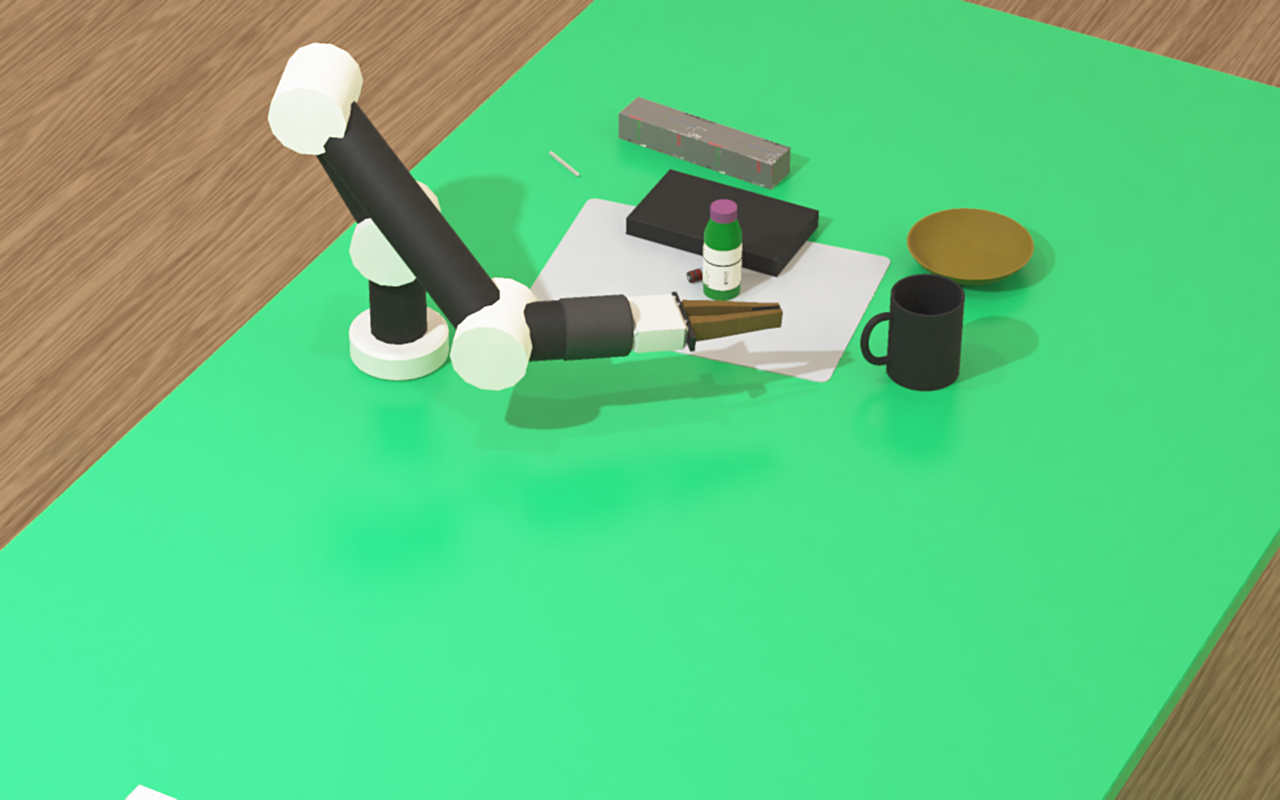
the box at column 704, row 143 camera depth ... 4.6 m.
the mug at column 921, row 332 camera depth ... 4.2 m.
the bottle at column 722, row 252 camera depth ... 4.4 m.
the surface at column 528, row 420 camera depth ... 4.2 m.
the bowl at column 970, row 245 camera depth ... 4.5 m.
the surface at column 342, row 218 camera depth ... 5.9 m.
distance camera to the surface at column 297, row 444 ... 4.2 m.
